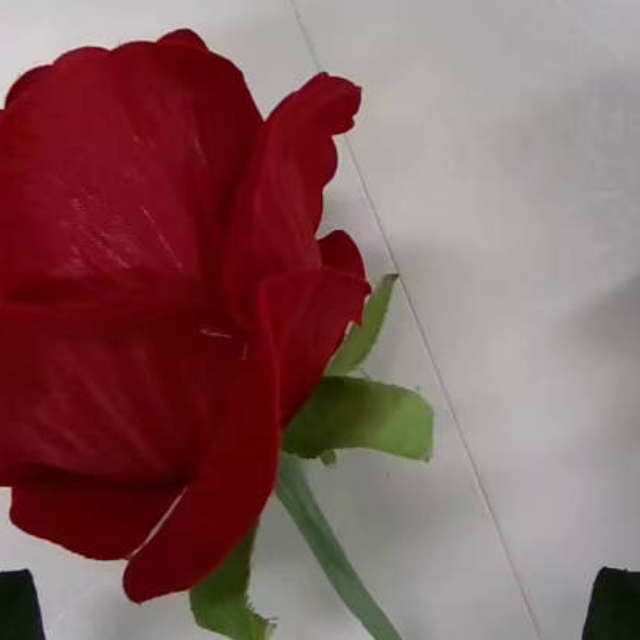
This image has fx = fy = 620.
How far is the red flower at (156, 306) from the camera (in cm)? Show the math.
True size ≈ 8.1 cm
Edges: (156, 43), (156, 593)
Size in the image = 593 − 43 = 550 px
Distance = focal length × true size ÷ size in the image = 620 × 8.1 ÷ 550 = 9.1 cm
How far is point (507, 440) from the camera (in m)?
0.148
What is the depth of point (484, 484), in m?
0.146
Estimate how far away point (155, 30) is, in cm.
16.1
